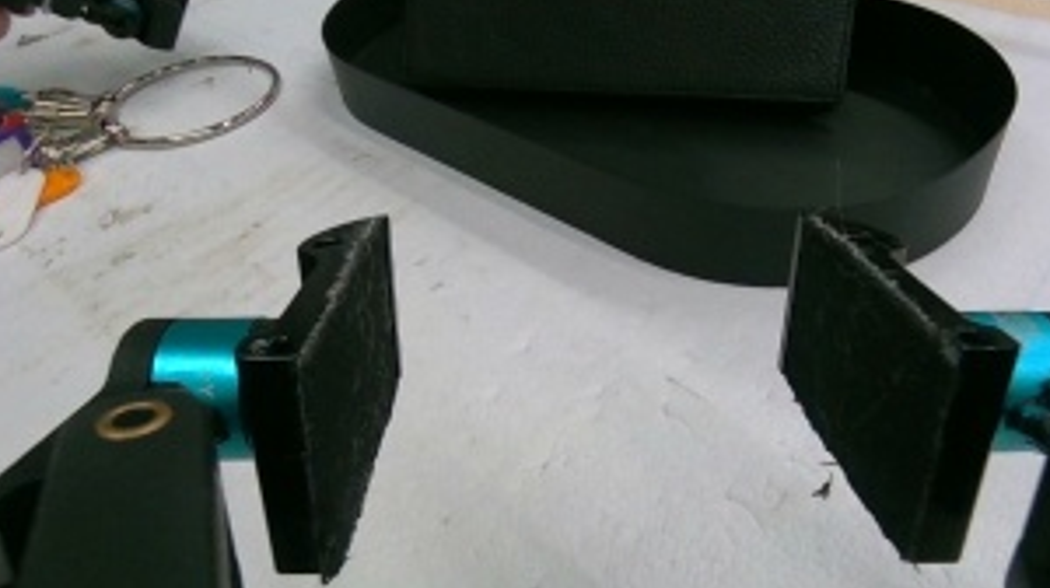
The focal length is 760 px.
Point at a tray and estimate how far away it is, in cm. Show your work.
Location: (726, 180)
Edge pixels: (356, 112), (996, 151)
Size in the image = √((996 − 356)² + (151 − 112)²) = 641 px
Real size ≈ 23.8 cm
Depth = focal length × real size / size in the image = 760 × 23.8 / 641 = 28.2 cm
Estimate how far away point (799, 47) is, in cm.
28.2
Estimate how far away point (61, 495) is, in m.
0.06
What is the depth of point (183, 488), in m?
0.06
